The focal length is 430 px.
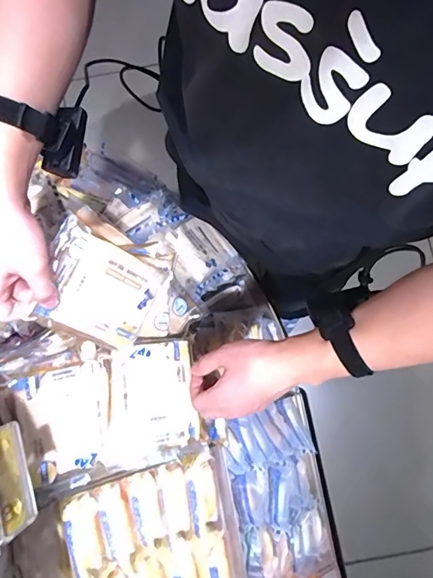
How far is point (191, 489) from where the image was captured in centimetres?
57.0

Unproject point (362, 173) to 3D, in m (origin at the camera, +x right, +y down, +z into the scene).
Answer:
(0.102, -0.081, 0.287)

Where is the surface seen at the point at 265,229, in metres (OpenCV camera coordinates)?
(0.055, -0.066, 0.464)

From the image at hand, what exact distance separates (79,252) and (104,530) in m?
0.33

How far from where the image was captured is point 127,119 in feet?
5.34

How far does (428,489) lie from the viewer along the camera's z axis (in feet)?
5.06

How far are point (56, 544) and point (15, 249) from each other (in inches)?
14.65

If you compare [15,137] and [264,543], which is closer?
[15,137]

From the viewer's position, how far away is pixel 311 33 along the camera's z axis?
0.22 m

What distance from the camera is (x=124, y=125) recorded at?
162.5cm

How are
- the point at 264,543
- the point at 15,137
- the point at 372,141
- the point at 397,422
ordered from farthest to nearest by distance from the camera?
the point at 397,422 → the point at 264,543 → the point at 15,137 → the point at 372,141

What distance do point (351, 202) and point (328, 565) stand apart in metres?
0.72

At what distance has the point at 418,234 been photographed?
0.40 m

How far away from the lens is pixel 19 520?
352 mm

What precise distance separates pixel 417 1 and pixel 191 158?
0.967 ft

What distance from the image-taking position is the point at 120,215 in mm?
751

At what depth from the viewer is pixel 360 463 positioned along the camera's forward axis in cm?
171.2

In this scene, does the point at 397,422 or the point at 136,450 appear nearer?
the point at 136,450

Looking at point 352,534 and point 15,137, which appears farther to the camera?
point 352,534

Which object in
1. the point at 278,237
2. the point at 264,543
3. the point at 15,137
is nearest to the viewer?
the point at 15,137

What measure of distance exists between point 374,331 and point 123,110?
4.987 feet

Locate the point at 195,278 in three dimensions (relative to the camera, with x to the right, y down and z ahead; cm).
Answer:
(-3.6, -2.1, 75.3)
